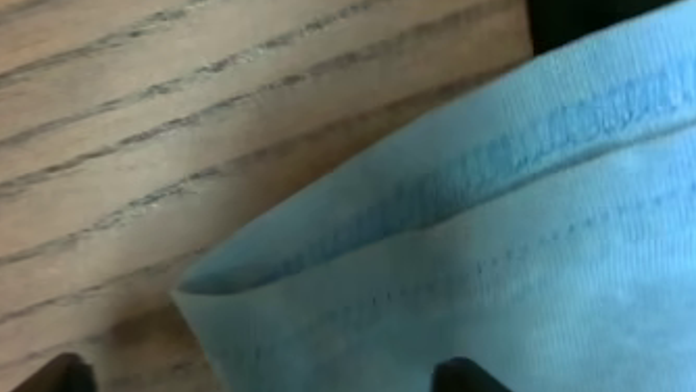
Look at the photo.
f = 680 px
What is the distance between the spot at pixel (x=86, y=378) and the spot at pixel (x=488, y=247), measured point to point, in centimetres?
6.6 cm.
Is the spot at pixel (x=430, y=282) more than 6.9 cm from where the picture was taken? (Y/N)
Y.
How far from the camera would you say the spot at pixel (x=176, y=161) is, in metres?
0.116 m.
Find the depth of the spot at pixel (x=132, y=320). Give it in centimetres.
11.8 cm.
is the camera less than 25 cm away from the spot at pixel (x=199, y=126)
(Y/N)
Y.
